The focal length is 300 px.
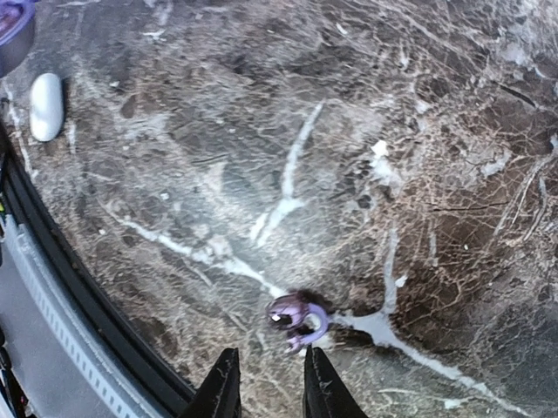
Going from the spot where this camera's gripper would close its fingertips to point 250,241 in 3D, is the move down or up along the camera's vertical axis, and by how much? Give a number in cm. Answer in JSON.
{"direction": "up", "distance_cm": 3.7}

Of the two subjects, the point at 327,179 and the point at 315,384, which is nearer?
the point at 315,384

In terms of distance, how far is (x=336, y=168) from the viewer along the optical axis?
120mm

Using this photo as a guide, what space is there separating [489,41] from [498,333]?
12.3 centimetres

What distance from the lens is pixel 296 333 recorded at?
0.13 m

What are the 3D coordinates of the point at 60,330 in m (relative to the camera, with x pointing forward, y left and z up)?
(0.236, 0.214, -0.123)

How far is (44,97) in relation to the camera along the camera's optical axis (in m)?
0.19

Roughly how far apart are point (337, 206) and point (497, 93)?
0.275 feet

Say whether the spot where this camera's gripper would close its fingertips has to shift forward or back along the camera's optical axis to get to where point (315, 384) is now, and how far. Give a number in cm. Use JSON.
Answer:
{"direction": "back", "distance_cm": 1.8}

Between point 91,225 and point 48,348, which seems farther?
point 48,348

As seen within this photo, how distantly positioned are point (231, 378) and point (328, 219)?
7.3cm

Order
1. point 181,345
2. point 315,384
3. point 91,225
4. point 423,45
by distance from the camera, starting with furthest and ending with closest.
point 91,225 > point 181,345 > point 423,45 > point 315,384

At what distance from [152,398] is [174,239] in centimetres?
13.5

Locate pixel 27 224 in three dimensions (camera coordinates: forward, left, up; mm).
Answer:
(259, 273, -16)

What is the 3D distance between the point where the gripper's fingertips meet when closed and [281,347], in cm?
4.6

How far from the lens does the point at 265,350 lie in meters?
0.14

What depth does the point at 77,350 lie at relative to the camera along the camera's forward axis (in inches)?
8.81

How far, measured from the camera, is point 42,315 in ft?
0.84

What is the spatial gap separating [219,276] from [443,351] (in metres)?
0.11

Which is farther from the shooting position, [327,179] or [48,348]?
[48,348]

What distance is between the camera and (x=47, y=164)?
0.23 m

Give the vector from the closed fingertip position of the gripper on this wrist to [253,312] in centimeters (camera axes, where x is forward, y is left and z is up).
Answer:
(4.8, 0.9, 0.1)

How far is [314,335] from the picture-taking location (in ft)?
0.41

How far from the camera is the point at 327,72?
0.12 meters

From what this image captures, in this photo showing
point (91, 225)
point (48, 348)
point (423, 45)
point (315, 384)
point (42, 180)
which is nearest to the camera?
point (315, 384)

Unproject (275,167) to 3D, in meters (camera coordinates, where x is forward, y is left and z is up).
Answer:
(0.132, -0.002, 0.019)

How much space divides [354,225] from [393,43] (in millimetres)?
80
